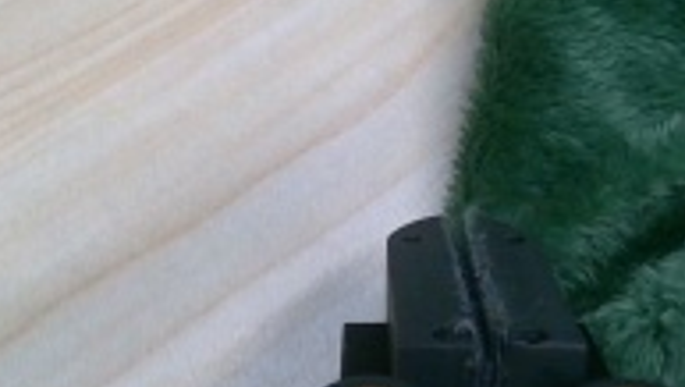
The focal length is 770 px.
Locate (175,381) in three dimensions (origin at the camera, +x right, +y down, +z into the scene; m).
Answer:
(-0.024, 0.027, 0.111)

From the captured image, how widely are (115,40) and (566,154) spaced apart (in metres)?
0.088

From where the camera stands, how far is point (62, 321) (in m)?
0.116

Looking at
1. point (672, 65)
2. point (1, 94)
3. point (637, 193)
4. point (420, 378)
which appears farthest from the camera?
point (1, 94)

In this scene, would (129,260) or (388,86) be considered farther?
(388,86)

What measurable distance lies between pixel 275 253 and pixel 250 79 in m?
0.037

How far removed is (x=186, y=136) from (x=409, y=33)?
1.87 inches

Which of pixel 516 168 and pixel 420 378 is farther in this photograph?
pixel 516 168

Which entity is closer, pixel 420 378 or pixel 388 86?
pixel 420 378

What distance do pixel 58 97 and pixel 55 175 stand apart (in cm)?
1.7

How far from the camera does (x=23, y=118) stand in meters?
0.137

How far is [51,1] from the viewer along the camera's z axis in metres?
0.153

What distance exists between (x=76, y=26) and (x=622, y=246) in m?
0.108

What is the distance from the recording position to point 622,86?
0.342ft

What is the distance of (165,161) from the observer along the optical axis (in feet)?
0.435

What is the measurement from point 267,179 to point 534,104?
47mm

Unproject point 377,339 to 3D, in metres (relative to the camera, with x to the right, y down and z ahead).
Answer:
(0.004, 0.017, 0.087)

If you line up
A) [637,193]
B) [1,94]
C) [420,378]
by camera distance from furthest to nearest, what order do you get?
[1,94], [637,193], [420,378]

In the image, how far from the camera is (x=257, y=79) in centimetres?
14.3

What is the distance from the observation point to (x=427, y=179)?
0.130 meters

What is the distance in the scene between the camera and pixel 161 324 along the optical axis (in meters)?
0.116

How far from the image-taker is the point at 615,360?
0.292ft

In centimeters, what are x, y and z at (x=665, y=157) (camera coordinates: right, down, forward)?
(4.2, -0.5, 9.8)
